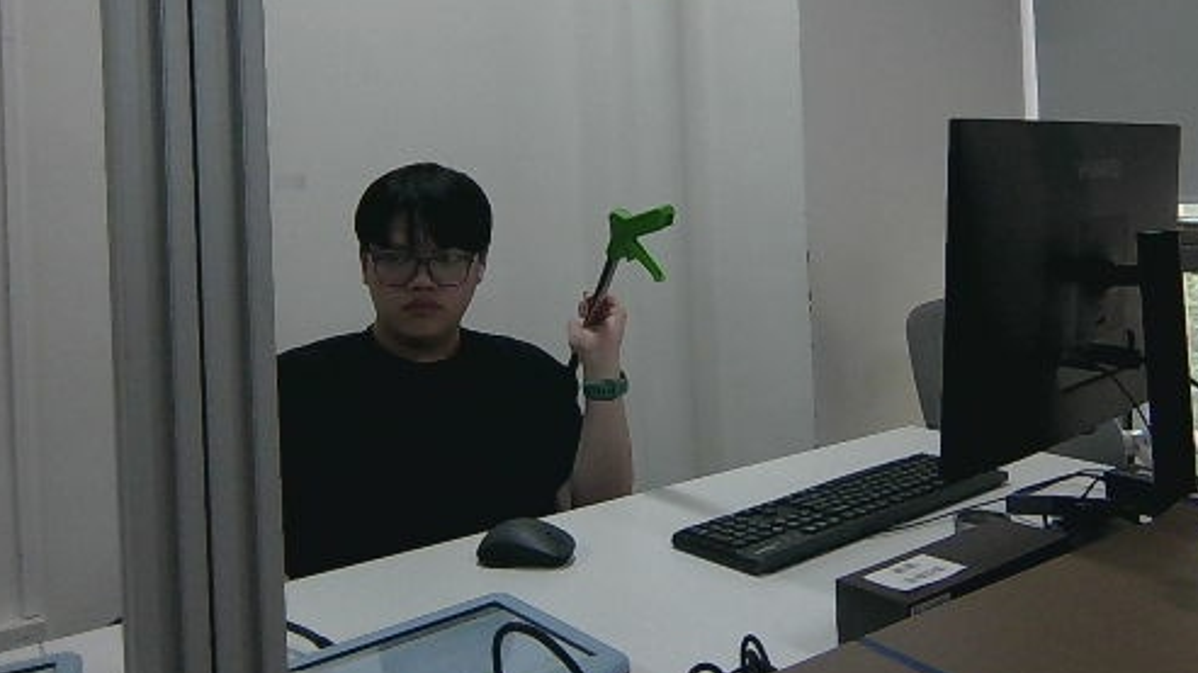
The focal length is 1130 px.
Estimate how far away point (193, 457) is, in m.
0.48
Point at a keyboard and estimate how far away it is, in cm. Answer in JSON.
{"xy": [783, 530], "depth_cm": 123.6}
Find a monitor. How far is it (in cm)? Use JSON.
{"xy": [1063, 321], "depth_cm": 113.0}
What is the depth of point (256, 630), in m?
0.49
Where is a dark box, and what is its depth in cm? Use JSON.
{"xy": [997, 547], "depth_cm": 100.8}
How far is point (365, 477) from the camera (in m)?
1.53
